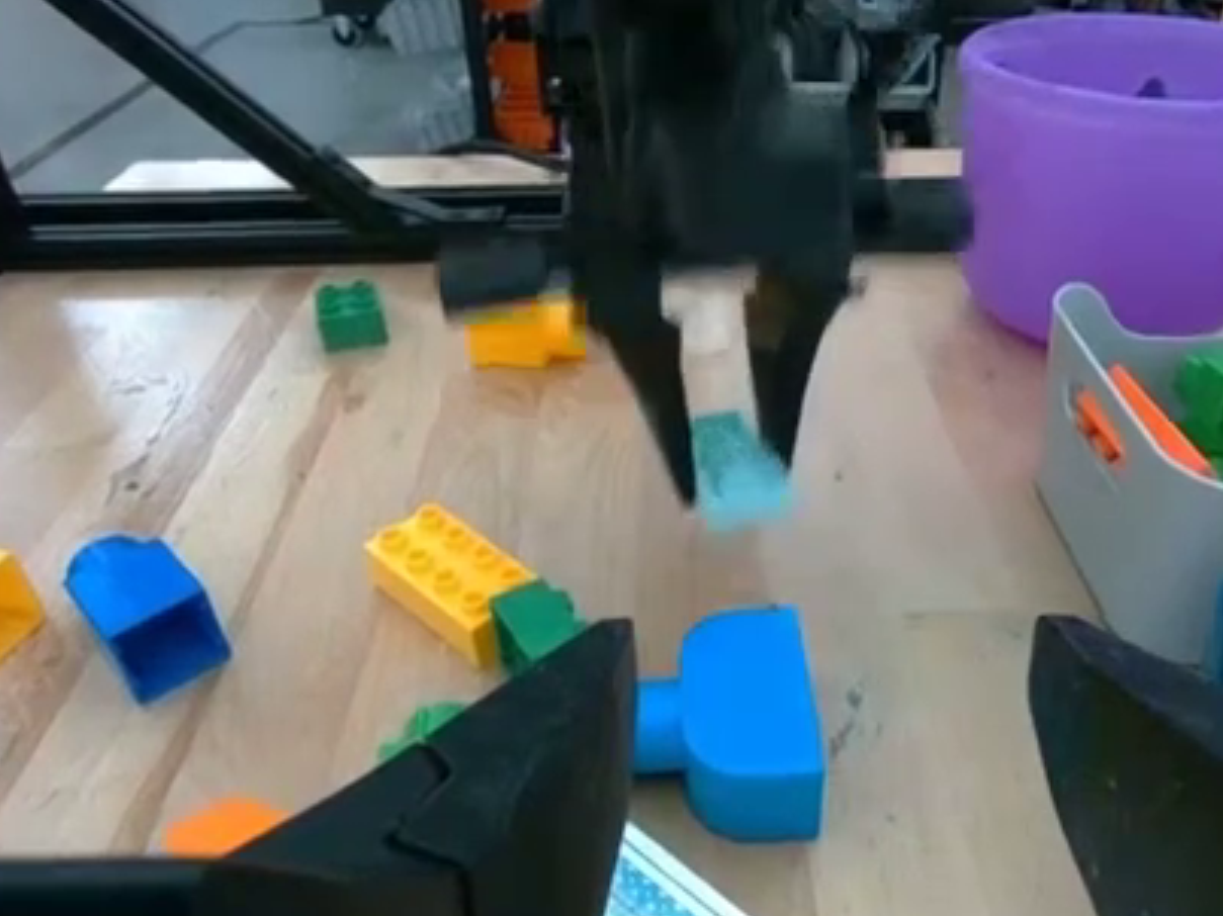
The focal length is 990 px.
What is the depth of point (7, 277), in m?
0.560
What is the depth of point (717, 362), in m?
0.495
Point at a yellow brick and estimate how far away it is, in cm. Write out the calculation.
Position in the image: (438, 568)
Opposite edges: (420, 616), (482, 538)
Span in the image = sqrt((482 - 420)**2 + (616 - 538)**2) = 100 px
Physical span ~ 3.4 cm
Depth = focal length * physical span / span in the image = 990 * 3.4 / 100 = 33.7 cm
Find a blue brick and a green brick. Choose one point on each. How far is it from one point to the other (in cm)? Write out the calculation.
Blue brick: pixel (135, 589), depth ~ 31.2 cm
Green brick: pixel (532, 608), depth ~ 30.9 cm
Difference across the image ~ 12.9 cm
Depth difference = 31.2 - 30.9 = 0.3 cm
Total distance = sqrt(difference across the image**2 + depth difference**2) = sqrt(12.9**2 + 0.3**2) = 12.9 cm
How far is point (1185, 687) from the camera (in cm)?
8.5
